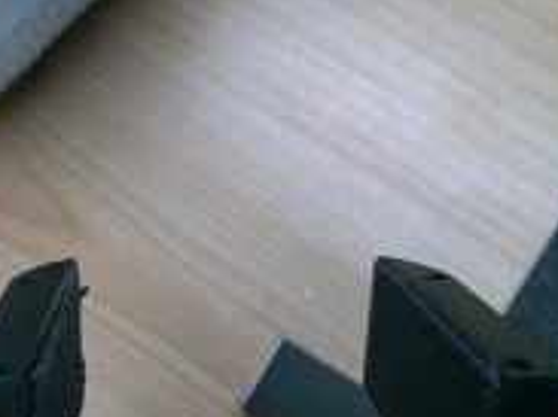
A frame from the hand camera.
Prompt: Checking: how far is the spot at pixel (330, 171) from my camera right now, in mm? Return JSON.
Response: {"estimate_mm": 178}

Prompt: Checking: how far is the spot at pixel (355, 381) from my camera right now, in mm? Return JSON.
Response: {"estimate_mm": 161}

Prompt: Checking: how far is the spot at pixel (120, 403) from my camera right now, in mm? Return JSON.
Response: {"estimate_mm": 152}

Prompt: Checking: how far is the spot at pixel (346, 28) from my camera right now, in mm? Return JSON.
Response: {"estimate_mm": 190}

Prompt: Checking: how far is the spot at pixel (486, 391) from my camera right now, in mm? Return JSON.
Response: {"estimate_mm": 74}

